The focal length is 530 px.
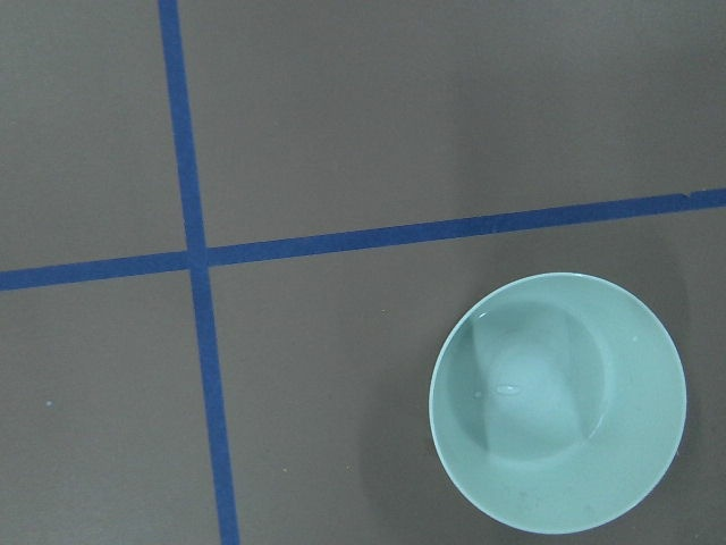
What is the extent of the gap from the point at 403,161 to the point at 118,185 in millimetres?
152

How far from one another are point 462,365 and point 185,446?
15.7 cm

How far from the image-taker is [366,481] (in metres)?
0.291

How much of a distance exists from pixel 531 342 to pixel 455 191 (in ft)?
0.304

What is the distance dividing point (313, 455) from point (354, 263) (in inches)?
4.24

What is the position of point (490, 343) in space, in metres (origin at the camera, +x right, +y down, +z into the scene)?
(0.070, 0.038, 0.288)

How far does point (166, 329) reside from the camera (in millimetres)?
283

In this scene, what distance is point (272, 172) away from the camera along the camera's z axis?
0.282 m

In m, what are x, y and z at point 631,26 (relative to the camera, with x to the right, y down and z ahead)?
(0.146, -0.135, 0.286)

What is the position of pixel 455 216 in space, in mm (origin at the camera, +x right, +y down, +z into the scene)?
(50, -32, 286)

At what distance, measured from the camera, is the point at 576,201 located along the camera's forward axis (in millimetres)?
288

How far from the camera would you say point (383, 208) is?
0.935 feet

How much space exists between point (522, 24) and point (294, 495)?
0.934 feet

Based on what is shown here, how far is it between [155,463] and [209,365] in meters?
0.061

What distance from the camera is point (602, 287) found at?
25.0cm

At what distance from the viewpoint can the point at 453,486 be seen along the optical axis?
294 millimetres

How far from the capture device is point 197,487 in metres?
0.287

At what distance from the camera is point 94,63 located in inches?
10.91
